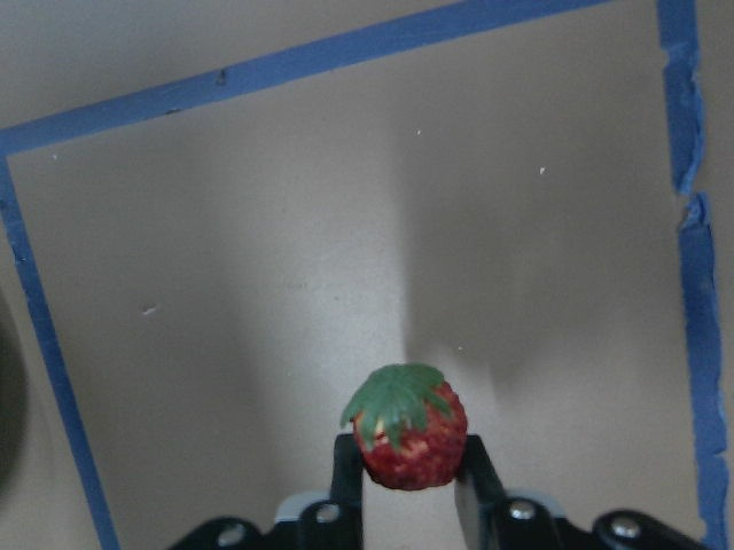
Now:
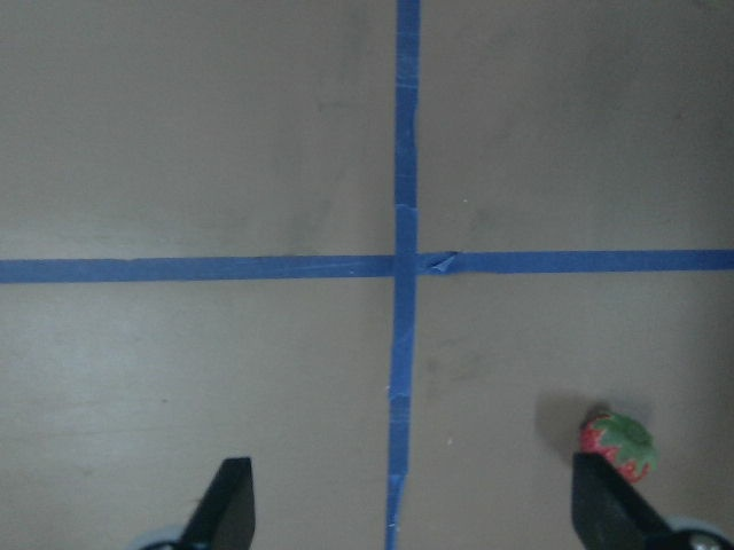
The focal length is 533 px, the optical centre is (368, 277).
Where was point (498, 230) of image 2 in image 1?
out of view
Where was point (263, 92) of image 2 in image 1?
out of view
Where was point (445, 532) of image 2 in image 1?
out of view
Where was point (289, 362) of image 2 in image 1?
out of view
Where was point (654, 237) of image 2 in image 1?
out of view
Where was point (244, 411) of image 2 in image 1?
out of view
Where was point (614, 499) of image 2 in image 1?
on the gripper
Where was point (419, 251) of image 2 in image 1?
out of view
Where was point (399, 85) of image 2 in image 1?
out of view
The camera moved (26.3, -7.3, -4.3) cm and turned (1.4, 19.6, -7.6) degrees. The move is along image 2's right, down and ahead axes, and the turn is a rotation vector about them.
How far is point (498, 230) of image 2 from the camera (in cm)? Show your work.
In image 1: out of view, so can't triangulate
Depth by eye ≈ 23.7 cm
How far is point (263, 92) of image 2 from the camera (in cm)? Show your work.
In image 1: out of view, so can't triangulate
Depth by eye ≈ 21.7 cm
